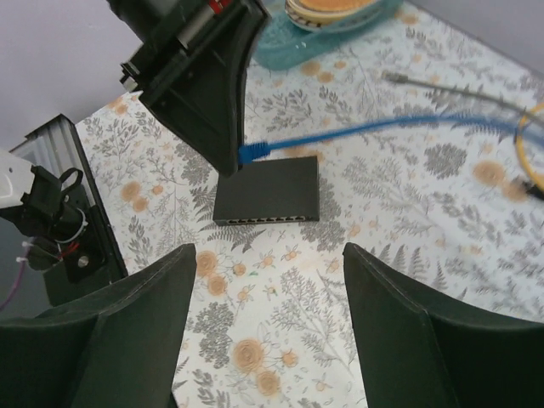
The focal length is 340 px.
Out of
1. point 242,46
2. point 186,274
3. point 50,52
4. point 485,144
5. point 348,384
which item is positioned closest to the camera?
point 186,274

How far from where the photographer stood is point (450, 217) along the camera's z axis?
1.467ft

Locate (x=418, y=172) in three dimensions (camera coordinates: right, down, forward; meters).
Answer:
(0.214, -0.051, 0.486)

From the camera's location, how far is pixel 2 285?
578 millimetres

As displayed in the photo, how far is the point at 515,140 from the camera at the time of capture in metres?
0.473

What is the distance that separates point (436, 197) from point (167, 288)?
44.4 centimetres

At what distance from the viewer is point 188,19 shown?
20.3cm

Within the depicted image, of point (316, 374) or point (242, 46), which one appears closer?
point (242, 46)

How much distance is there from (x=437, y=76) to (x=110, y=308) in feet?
2.046

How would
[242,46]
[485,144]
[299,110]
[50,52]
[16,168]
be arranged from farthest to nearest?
1. [50,52]
2. [299,110]
3. [485,144]
4. [16,168]
5. [242,46]

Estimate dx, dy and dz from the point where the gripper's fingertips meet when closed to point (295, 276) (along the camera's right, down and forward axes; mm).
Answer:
(33, 76, 312)

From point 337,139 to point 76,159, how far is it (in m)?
0.525

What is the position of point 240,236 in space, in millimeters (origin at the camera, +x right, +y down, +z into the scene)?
(-47, 44, 508)

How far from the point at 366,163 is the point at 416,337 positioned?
464 millimetres

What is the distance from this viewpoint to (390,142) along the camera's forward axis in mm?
520

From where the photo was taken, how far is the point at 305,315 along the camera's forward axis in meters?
0.435

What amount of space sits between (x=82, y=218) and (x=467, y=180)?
609 mm

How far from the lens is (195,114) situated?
0.803 feet

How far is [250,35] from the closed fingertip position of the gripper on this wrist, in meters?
0.151

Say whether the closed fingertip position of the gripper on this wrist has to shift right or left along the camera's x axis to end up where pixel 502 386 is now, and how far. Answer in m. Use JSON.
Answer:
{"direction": "right", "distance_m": 0.037}

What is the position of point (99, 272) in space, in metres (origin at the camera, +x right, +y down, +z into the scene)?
(-0.281, 0.105, 0.538)

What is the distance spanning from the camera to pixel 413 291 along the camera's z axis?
3.53 inches

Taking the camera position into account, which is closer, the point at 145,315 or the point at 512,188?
the point at 145,315

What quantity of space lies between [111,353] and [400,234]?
0.435 m

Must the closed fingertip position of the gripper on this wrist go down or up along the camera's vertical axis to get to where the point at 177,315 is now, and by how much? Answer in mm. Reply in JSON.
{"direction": "down", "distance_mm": 19}

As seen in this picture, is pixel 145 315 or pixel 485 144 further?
pixel 485 144

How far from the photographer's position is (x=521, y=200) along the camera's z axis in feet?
1.427
